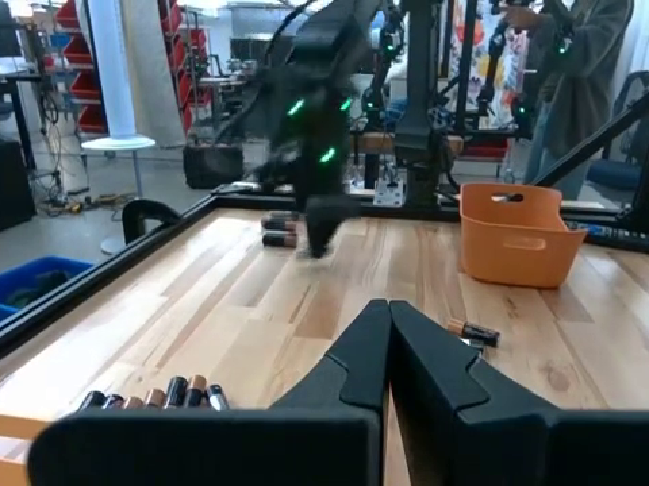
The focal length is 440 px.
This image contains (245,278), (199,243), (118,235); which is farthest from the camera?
(118,235)

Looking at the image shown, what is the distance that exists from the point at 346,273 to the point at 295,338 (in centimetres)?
15.2

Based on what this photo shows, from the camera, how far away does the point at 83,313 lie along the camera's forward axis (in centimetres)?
46.3

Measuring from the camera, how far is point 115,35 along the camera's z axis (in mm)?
2693

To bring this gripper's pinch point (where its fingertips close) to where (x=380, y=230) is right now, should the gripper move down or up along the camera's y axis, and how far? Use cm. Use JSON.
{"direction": "up", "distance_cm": 4.1}

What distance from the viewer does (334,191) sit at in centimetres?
51.6

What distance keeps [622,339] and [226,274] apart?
1.444 feet

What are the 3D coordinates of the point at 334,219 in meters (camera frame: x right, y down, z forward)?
(0.013, -0.028, 0.522)

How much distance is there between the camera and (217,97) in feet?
14.112

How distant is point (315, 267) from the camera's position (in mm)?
569

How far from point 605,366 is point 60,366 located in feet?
1.554

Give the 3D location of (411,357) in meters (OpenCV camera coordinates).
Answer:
(0.016, 0.021, 0.078)

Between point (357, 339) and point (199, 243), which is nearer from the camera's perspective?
point (357, 339)

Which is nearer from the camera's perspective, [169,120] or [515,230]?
[515,230]

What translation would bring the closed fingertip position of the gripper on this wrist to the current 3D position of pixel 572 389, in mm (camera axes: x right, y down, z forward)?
(187, 101, 236)

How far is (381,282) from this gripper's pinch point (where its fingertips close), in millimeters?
422

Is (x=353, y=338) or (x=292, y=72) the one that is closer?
(x=353, y=338)

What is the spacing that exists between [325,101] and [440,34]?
30.1cm

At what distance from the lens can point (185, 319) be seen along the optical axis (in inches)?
17.86

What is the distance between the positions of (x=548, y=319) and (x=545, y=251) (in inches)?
3.25

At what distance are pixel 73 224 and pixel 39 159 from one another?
2.965 ft

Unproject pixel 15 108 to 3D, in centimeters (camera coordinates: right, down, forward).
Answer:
(-243.9, -106.5, 360.3)

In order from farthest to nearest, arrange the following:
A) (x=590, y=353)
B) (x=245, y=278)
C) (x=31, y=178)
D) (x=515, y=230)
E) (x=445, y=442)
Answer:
(x=31, y=178) > (x=245, y=278) > (x=515, y=230) > (x=590, y=353) > (x=445, y=442)

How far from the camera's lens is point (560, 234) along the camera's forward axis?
0.474 meters

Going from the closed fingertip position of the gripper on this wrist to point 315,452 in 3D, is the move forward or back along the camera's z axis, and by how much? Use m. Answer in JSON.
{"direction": "back", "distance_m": 0.073}

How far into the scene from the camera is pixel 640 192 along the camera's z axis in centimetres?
66.1

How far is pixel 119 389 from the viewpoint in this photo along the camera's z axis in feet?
1.172
